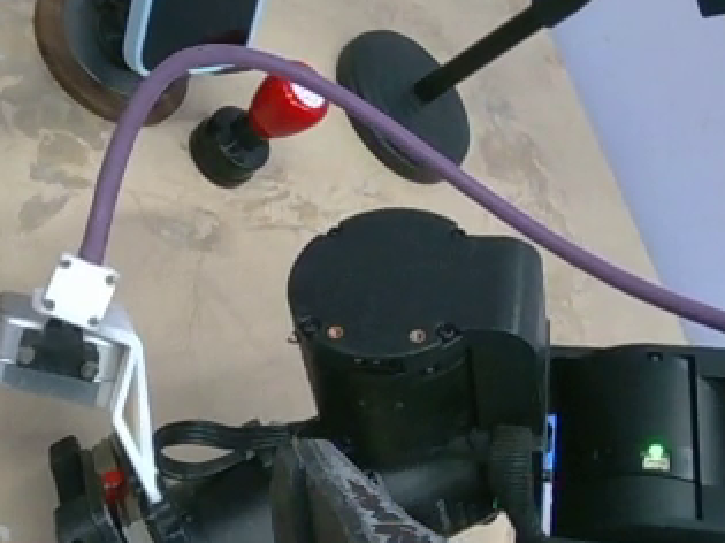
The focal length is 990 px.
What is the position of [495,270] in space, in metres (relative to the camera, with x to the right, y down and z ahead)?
(0.033, 0.000, 0.266)

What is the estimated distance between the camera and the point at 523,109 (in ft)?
2.681

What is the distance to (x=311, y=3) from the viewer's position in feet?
2.200

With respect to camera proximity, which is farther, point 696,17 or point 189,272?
point 696,17

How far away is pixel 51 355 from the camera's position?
280 millimetres

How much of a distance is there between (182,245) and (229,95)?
0.374 feet

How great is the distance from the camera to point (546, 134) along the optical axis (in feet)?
2.707

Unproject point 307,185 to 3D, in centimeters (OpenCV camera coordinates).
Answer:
(-3.5, -5.1, 59.2)

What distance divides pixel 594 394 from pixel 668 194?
0.629 m

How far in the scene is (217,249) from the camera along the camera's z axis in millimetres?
519

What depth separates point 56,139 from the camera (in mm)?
472

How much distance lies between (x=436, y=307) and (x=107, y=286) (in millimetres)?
100

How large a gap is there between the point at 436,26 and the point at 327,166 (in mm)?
215

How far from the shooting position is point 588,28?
3.098 feet

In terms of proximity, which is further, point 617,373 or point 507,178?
point 507,178

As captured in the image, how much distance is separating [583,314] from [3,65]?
1.505 feet

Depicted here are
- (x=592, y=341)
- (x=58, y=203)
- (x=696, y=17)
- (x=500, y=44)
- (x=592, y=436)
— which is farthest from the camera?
(x=696, y=17)

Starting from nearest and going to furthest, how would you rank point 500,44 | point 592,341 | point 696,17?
point 500,44 < point 592,341 < point 696,17

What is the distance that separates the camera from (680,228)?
35.52 inches

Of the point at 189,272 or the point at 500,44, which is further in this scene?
the point at 500,44

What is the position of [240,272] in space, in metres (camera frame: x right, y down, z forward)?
(-0.066, 0.001, 0.523)

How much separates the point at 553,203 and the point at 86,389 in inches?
21.95

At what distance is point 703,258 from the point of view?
0.890 meters
